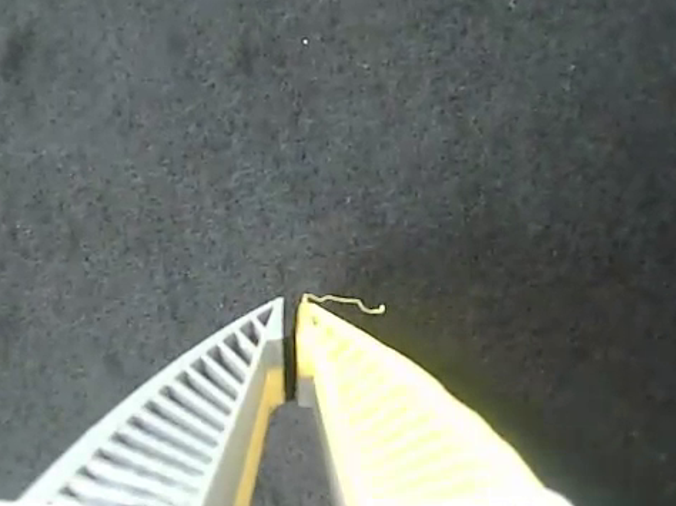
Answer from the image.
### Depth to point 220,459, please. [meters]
0.090 metres.

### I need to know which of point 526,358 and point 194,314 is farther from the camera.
Point 194,314.

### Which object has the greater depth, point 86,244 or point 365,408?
Point 86,244.

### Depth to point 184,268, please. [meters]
0.173 metres.

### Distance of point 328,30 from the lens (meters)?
0.159 metres.

